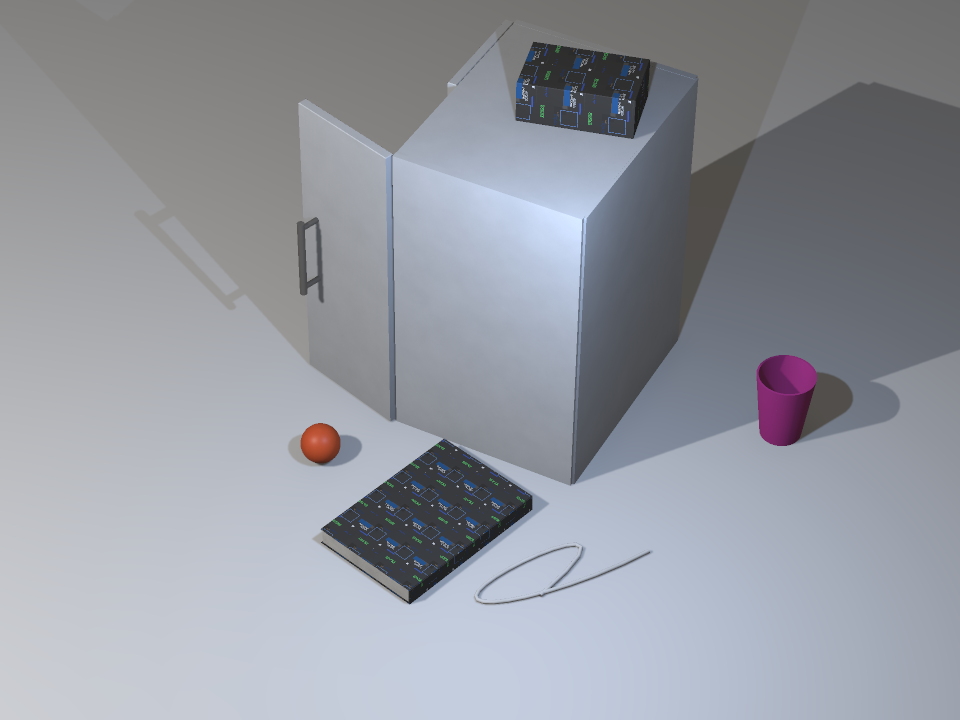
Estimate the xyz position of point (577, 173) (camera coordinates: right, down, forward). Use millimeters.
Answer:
(127, -244, 3516)

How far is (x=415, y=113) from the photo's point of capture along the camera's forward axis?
4407 mm

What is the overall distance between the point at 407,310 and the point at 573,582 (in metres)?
0.44

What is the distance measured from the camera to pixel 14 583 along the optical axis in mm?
3615

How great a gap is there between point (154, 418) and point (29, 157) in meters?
0.66

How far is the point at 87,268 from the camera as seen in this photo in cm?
410.5

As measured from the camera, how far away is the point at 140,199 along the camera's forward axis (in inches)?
166.62

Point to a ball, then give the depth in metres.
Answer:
(320, 443), 3.754 metres

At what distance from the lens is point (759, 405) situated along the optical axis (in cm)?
380.1

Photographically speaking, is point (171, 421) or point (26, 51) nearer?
point (171, 421)

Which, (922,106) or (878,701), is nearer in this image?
(878,701)

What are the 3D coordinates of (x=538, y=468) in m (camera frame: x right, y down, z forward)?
(0.082, 0.152, 3.774)

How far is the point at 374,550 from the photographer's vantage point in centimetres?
362.9

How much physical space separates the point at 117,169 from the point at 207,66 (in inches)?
12.08

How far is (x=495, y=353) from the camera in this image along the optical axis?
3.67 metres

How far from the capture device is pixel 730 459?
380.6cm

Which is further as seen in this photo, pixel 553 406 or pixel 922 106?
pixel 922 106

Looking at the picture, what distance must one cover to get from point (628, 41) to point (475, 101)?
98.6 cm
